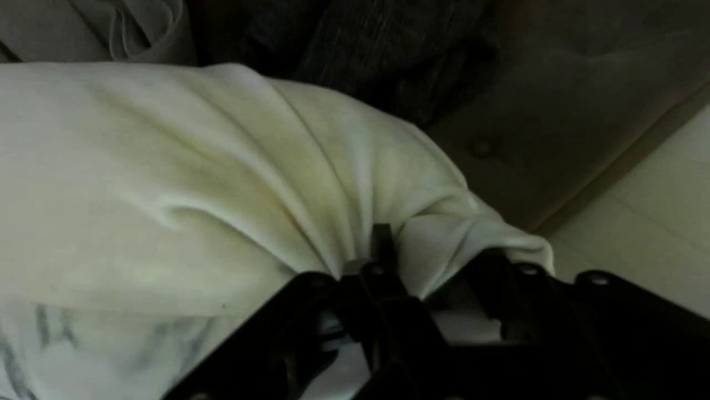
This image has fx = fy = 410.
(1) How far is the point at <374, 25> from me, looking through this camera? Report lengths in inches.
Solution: 14.4 inches
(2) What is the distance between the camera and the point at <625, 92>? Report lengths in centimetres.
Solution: 41.2 centimetres
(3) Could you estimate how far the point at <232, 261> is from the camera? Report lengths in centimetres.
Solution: 15.1 centimetres
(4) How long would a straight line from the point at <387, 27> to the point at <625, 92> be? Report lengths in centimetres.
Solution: 25.2 centimetres
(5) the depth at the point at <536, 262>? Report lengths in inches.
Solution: 5.5 inches
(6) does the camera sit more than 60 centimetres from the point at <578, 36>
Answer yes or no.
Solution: no
